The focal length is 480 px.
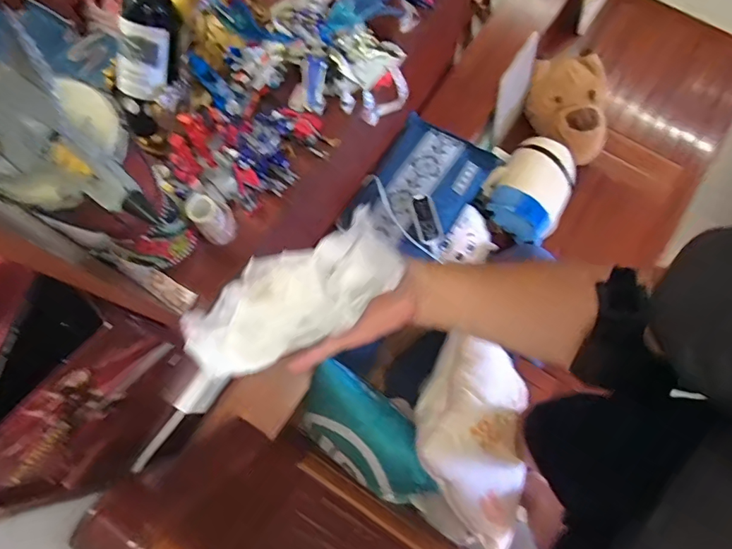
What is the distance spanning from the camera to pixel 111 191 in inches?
17.47

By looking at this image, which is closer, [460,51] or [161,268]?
[161,268]

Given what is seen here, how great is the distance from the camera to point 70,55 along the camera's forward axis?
1894 millimetres

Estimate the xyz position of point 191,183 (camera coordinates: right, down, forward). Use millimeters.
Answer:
(-281, -146, 772)

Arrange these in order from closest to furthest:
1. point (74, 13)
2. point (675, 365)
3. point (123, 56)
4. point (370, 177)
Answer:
point (675, 365) < point (123, 56) < point (370, 177) < point (74, 13)

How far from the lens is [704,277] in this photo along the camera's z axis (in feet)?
1.122

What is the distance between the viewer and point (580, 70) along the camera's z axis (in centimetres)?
134.0

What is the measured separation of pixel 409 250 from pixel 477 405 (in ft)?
1.186

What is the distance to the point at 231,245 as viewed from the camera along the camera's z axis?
769 mm

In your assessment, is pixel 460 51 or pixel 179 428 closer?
pixel 179 428

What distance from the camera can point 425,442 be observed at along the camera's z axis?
0.852 metres

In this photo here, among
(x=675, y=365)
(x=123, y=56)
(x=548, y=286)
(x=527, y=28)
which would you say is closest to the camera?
(x=675, y=365)

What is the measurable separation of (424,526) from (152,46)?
105.7 cm

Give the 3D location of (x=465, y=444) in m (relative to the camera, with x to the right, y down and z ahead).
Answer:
(0.179, 0.306, 0.863)

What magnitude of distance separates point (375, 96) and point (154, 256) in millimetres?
489

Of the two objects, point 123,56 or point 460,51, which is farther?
point 460,51

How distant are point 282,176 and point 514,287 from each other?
50.7cm

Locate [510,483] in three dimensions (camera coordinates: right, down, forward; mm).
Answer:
(282, 408, 934)

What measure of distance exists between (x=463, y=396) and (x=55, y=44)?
2.162m

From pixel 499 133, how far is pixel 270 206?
810 millimetres

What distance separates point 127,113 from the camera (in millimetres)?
741

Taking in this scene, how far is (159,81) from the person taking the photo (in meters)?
0.719

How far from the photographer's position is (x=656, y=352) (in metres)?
0.358
